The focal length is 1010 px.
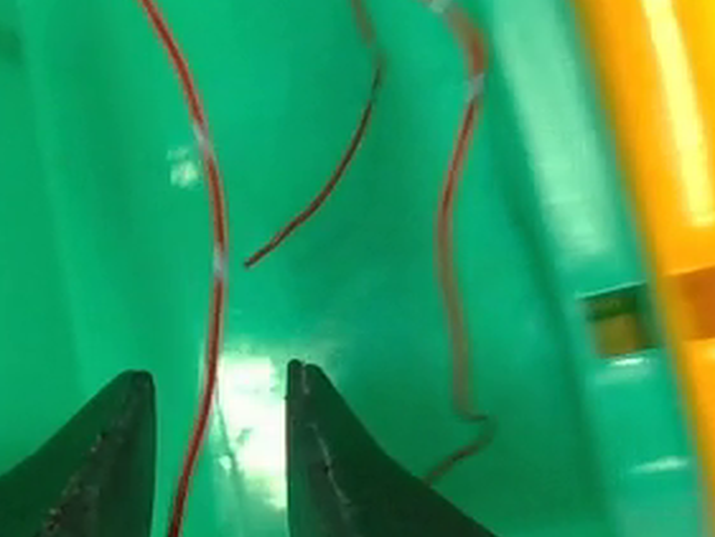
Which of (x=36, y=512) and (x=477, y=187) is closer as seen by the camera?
(x=36, y=512)

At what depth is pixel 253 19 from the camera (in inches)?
7.97

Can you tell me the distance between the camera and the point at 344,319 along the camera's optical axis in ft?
0.628

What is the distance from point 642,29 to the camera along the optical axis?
10.9cm

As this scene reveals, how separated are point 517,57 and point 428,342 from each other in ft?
0.265

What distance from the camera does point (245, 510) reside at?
194 millimetres

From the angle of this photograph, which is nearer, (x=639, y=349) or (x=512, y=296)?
(x=639, y=349)

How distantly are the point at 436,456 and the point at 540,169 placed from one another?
0.278 feet

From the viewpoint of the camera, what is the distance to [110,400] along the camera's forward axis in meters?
0.125

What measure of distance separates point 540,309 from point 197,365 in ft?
0.222

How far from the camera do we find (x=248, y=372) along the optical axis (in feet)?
0.643

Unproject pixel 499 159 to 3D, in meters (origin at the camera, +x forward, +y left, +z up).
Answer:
(0.186, -0.025, 0.020)

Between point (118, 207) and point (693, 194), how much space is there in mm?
133

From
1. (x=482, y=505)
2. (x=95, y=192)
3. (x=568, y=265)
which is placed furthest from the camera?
(x=95, y=192)

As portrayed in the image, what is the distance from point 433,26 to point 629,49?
3.41 inches

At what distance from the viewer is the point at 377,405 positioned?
0.188 m

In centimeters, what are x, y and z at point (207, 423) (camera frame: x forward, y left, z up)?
(19.7, 3.0, -3.1)

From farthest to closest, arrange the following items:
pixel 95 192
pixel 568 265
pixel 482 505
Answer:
pixel 95 192 → pixel 482 505 → pixel 568 265

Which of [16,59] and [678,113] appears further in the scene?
[16,59]

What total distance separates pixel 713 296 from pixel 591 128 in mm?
22

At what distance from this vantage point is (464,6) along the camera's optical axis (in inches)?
7.49

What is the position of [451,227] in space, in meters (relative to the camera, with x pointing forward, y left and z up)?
(0.187, -0.017, 0.007)

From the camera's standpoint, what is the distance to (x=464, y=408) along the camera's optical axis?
0.184m
